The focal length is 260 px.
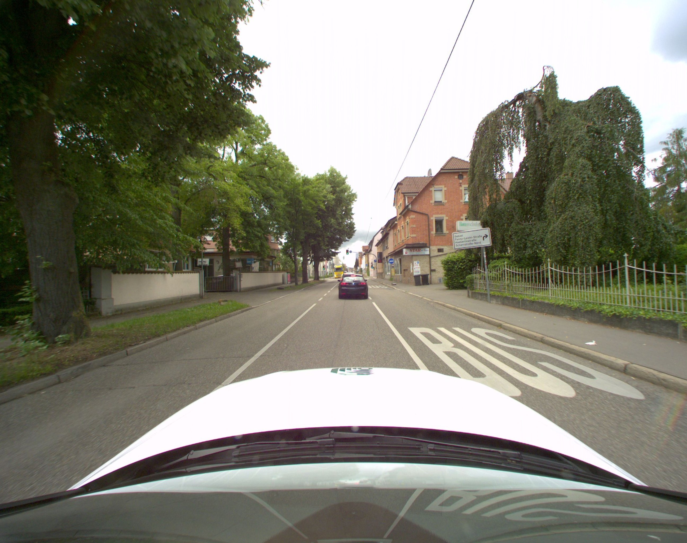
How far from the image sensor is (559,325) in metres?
6.30

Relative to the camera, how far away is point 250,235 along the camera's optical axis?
19943 mm

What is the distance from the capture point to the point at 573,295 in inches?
332

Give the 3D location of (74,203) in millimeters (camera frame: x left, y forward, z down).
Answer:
(5715, 5364, -1376)

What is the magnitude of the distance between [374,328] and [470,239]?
6946 mm

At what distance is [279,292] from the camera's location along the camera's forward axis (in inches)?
866

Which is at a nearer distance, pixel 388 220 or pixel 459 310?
pixel 459 310

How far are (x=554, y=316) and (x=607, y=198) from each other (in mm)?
6343

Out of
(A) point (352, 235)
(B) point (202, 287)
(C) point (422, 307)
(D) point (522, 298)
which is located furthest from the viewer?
(A) point (352, 235)

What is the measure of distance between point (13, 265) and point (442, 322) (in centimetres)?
1308

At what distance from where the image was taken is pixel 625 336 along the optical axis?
5.21 metres

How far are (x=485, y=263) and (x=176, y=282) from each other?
19.6m

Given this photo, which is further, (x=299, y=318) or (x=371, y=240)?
(x=371, y=240)

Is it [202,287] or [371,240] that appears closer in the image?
[202,287]

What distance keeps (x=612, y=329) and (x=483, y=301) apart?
599cm

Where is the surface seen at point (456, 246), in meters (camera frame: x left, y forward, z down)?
(-4.79, 11.39, -1.05)

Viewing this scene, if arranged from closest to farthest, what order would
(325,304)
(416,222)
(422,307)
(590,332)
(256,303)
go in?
(590,332)
(422,307)
(325,304)
(256,303)
(416,222)

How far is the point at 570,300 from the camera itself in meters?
7.40

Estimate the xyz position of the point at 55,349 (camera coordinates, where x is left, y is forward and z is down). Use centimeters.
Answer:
(528, 463, 140)

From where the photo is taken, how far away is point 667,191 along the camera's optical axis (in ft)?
29.4

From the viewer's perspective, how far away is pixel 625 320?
226 inches

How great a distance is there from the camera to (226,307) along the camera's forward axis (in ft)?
35.2

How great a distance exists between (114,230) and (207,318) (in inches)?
201
